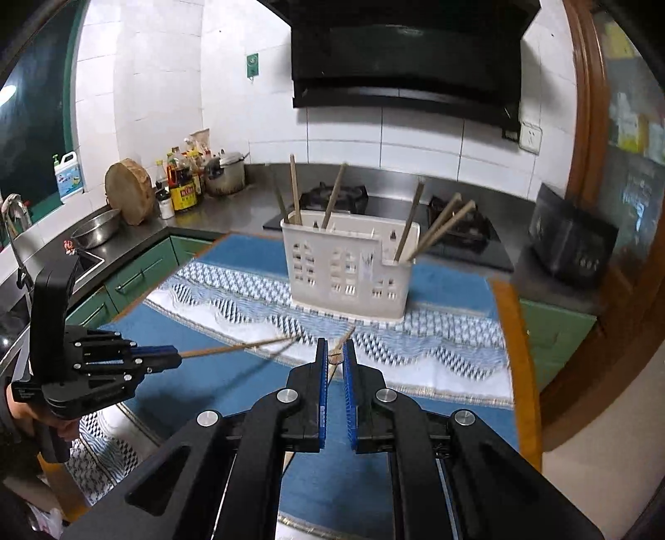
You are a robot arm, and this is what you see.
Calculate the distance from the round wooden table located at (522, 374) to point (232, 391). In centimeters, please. 42.1 centimeters
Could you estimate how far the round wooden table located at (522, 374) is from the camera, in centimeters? 29.5 centimeters
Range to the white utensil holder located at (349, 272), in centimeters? 36.0 centimeters
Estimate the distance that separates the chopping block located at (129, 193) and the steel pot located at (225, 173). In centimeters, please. 45.2 centimeters
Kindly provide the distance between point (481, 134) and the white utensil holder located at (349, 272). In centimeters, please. 88.3 centimeters
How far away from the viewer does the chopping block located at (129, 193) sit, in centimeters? 77.6 centimeters
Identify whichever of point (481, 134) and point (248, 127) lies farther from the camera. point (248, 127)
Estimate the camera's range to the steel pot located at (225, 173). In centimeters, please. 101.0 centimeters
